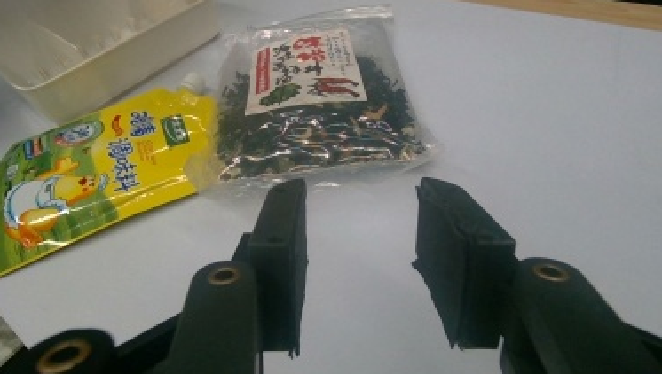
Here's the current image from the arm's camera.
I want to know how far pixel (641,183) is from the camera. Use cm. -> About 25.7 centimeters.
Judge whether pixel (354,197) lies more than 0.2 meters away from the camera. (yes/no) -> Yes.
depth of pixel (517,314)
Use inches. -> Roughly 2.6 inches from the viewpoint.
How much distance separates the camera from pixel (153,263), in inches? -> Estimated at 10.5 inches.
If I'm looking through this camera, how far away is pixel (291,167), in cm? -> I'd say 28.2 centimeters.
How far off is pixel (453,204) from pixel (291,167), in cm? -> approx 20.5 centimeters
